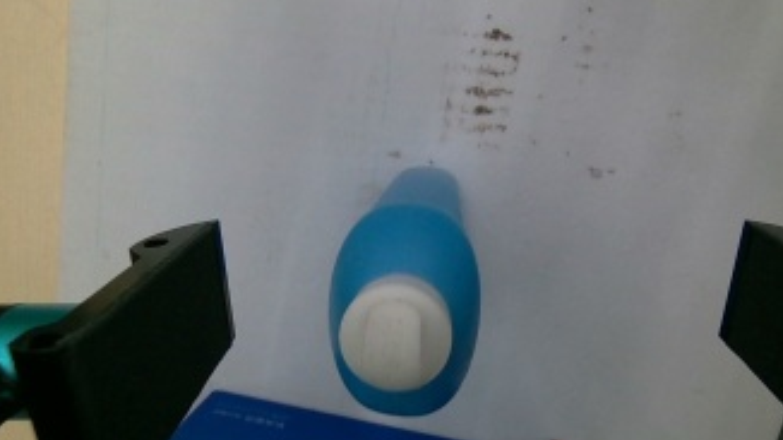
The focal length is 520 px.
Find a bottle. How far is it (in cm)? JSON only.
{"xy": [407, 272], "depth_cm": 16.2}
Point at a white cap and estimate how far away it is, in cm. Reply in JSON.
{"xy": [397, 320], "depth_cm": 14.0}
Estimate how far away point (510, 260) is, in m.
0.340
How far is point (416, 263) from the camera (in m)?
0.165
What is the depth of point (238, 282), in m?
0.350
